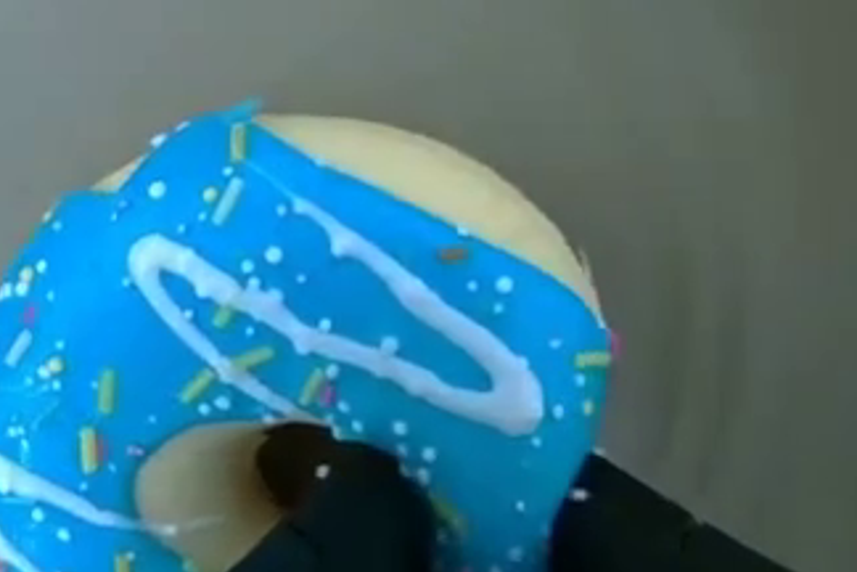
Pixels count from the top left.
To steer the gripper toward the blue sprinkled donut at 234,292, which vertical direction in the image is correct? up
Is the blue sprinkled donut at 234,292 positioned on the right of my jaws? no
